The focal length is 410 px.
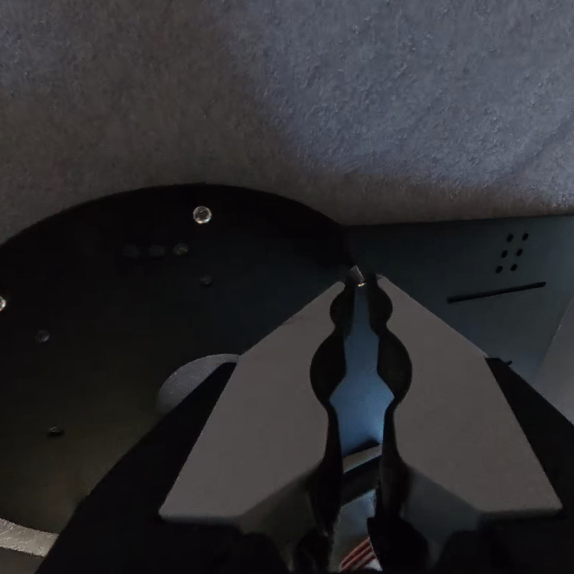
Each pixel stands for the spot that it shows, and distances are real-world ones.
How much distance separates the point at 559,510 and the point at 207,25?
0.133 meters

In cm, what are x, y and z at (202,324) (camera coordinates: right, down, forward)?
(-2.6, 1.4, 14.6)

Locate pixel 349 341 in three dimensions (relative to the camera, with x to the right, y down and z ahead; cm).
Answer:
(2.8, 2.4, 17.3)

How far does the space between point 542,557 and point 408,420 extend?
31 millimetres

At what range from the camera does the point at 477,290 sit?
184 mm

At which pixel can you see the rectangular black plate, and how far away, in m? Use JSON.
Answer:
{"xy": [487, 268], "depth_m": 0.179}

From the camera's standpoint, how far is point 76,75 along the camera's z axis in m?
0.116

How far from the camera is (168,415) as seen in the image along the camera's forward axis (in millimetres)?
86

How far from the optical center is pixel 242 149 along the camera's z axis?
0.435ft

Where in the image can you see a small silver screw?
(359,280)

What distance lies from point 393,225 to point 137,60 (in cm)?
9.0

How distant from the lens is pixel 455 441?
69 millimetres

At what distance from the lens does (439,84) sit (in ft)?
0.451

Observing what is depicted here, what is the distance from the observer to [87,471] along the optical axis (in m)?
0.162

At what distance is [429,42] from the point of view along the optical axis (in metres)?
0.131

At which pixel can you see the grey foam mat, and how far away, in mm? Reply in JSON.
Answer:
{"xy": [249, 14], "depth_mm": 117}

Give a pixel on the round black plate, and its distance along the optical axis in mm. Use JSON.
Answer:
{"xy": [90, 332], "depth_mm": 136}

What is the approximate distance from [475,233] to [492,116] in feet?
0.148
